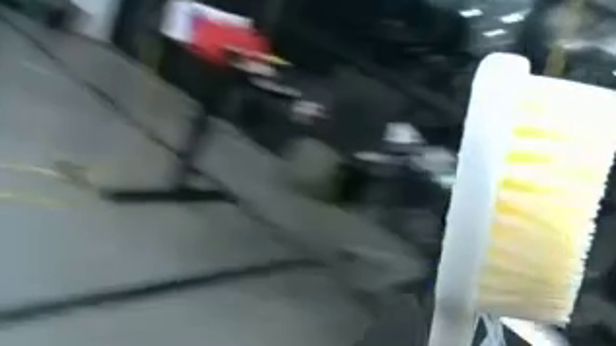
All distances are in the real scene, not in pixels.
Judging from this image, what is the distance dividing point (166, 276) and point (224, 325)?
32.3 cm

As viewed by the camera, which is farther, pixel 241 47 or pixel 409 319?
pixel 241 47

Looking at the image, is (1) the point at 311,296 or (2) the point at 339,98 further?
(1) the point at 311,296

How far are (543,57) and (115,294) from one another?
8.035 feet

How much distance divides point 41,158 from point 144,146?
70.0 centimetres

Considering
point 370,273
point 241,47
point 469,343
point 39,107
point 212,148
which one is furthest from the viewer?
point 212,148

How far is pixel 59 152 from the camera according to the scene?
10.069 ft

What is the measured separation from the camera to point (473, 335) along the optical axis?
0.273 ft

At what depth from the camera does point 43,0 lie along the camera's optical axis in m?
4.772

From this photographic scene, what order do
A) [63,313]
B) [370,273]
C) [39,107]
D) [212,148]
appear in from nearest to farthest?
1. [63,313]
2. [370,273]
3. [39,107]
4. [212,148]

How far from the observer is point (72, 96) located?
3810mm

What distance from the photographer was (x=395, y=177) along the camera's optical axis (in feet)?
6.832

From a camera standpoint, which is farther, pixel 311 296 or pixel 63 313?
pixel 311 296

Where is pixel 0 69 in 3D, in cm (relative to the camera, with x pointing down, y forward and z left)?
(-57.2, 372.6, 170.1)

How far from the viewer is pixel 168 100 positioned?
4378 millimetres

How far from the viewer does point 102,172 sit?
120.02 inches

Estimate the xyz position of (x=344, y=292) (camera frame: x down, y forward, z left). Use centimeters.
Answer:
(56.1, 291.6, -17.8)

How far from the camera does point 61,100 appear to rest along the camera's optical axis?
3.662m

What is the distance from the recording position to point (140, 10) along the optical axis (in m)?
4.812

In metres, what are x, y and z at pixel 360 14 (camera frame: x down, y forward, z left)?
(-0.950, 3.853, -0.327)

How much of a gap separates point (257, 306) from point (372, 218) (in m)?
1.393

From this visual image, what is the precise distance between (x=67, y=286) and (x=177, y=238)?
669 mm

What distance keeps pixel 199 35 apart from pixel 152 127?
1366mm
